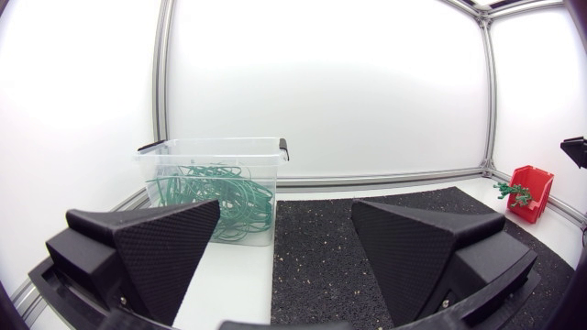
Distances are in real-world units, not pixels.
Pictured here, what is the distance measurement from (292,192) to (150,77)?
0.562m

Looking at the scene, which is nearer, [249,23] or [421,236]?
[421,236]

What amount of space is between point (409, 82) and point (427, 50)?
0.558ft

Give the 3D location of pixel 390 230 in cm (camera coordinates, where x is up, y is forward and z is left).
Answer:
(-3.3, 7.3, -4.3)

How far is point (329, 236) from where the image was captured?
0.361 metres

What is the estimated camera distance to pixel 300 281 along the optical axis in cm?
24.9

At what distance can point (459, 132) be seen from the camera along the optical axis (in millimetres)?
630

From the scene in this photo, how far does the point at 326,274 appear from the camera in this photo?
0.261m

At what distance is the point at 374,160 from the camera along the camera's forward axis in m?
0.645

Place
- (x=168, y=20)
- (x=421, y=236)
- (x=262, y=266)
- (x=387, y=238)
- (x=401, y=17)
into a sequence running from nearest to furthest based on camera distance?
(x=421, y=236) < (x=387, y=238) < (x=262, y=266) < (x=168, y=20) < (x=401, y=17)

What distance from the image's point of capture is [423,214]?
63 mm

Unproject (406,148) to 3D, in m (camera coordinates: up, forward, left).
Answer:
(0.001, 0.640, -0.427)

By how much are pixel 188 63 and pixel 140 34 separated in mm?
194

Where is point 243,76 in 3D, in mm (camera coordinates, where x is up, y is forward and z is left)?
(219, 589, 124)

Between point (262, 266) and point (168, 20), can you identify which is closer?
point (262, 266)

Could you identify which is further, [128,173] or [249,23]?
[249,23]

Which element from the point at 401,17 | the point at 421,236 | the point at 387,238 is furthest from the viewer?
the point at 401,17

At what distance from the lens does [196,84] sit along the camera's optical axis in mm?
590

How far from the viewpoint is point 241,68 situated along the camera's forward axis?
0.584m

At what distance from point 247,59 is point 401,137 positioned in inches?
22.22

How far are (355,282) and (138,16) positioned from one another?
77.8 cm

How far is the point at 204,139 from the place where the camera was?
1.524ft

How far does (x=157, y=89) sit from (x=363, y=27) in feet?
2.239
